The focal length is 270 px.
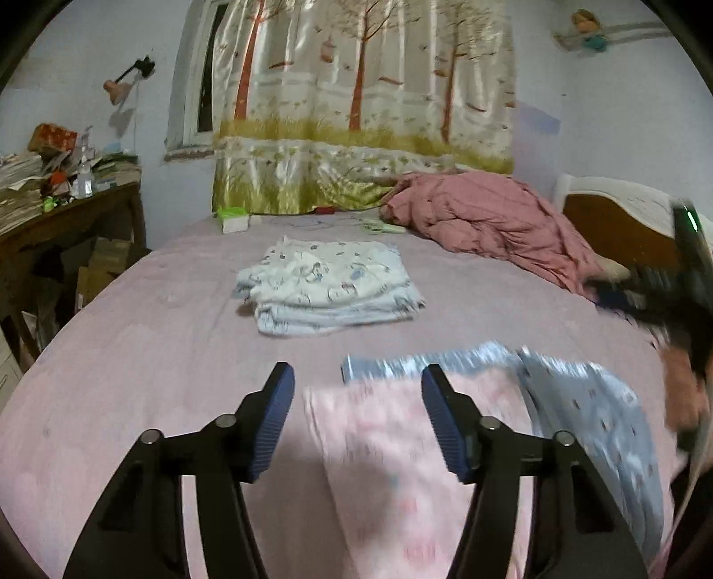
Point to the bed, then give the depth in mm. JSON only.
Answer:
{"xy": [178, 356], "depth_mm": 340}

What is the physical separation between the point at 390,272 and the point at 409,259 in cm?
32.9

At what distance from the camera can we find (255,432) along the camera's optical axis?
7.1cm

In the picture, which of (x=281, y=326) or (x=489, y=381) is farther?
(x=281, y=326)

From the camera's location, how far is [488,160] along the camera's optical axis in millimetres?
1132

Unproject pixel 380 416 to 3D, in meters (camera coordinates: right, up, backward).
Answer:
(0.030, -0.137, -0.292)

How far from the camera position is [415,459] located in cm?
23.2

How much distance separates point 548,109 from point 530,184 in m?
0.54

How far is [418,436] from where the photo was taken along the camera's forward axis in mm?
264

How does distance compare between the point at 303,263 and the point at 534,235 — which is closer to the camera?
the point at 303,263

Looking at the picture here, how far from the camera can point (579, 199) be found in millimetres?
1093

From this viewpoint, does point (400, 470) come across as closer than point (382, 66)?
Yes

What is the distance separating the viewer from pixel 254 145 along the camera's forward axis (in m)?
0.92

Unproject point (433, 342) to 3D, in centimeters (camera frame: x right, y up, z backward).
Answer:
(13.5, -7.7, -44.8)

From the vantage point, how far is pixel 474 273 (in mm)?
761

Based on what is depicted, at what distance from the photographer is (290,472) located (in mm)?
227

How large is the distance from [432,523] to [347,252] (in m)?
0.48

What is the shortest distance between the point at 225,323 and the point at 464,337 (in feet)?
1.40
